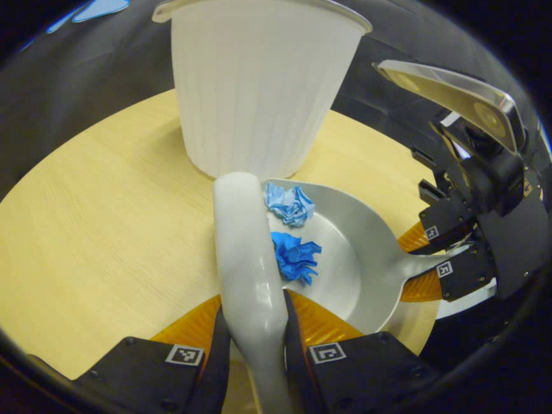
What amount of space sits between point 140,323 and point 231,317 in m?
0.125

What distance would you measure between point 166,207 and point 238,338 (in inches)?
7.75

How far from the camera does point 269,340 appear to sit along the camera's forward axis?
0.296 ft

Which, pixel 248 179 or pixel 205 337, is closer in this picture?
pixel 205 337

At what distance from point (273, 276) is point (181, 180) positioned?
0.215m

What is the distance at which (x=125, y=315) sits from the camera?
134 millimetres

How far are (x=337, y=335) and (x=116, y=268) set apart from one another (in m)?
0.216

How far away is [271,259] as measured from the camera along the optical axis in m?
0.122

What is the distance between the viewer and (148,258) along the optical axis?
0.179 m

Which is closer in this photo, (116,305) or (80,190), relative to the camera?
(116,305)

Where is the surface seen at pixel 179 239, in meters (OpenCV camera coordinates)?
(-0.106, 0.042, 0.205)

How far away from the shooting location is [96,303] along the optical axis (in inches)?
5.04

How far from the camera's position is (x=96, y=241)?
168 mm

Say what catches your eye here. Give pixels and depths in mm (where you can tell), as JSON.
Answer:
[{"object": "small broom", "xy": [248, 257], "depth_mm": 116}, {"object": "round wooden table", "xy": [101, 225], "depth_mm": 181}, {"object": "white garbage bin", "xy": [261, 86]}]

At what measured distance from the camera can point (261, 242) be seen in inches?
4.86

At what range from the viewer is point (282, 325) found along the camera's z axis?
9.6 centimetres

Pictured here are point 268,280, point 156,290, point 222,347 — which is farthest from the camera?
point 156,290

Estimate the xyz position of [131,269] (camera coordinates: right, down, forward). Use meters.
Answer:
(-0.149, 0.077, 0.164)
